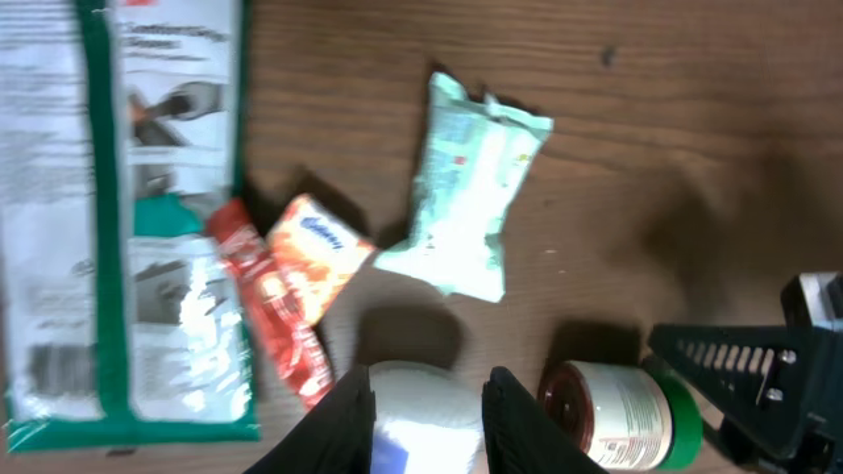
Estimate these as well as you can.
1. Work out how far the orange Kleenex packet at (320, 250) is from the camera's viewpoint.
245 mm
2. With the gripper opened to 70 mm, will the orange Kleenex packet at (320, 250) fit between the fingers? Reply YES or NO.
YES
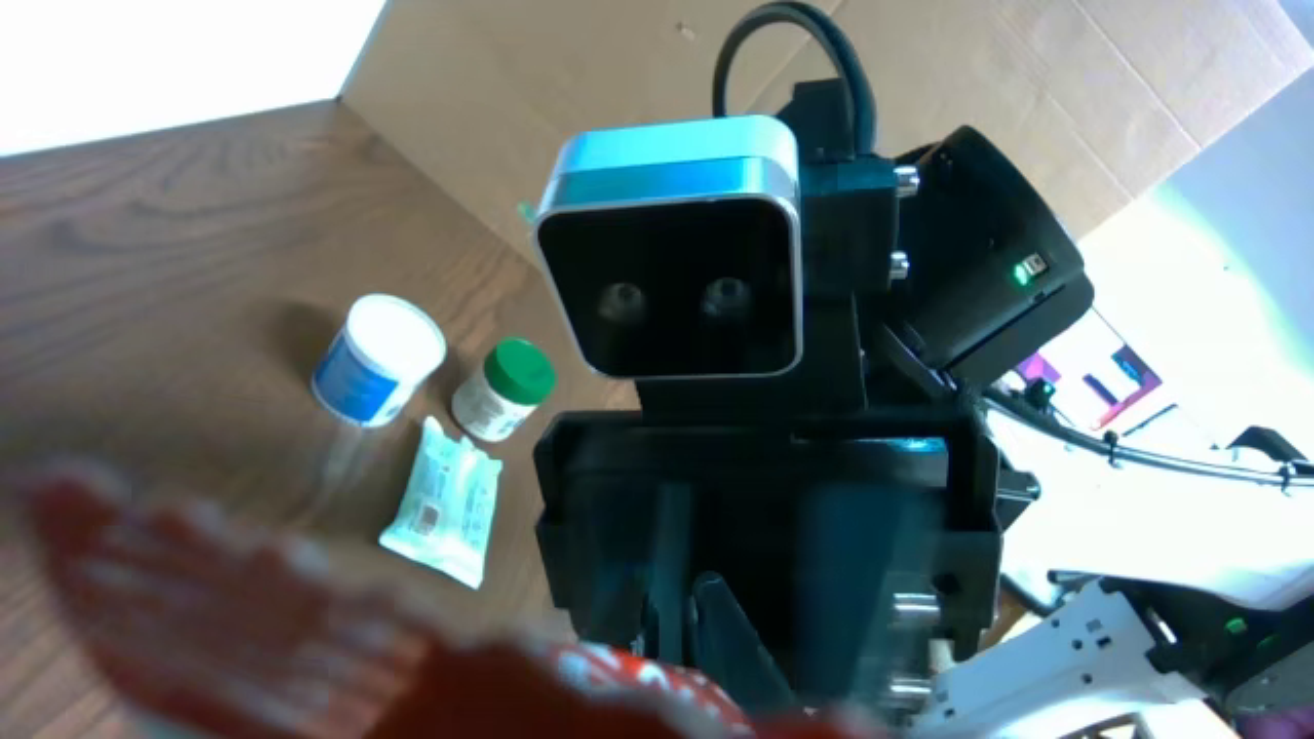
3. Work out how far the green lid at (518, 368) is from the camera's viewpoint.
609 mm
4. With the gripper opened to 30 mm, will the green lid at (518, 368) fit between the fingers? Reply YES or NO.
NO
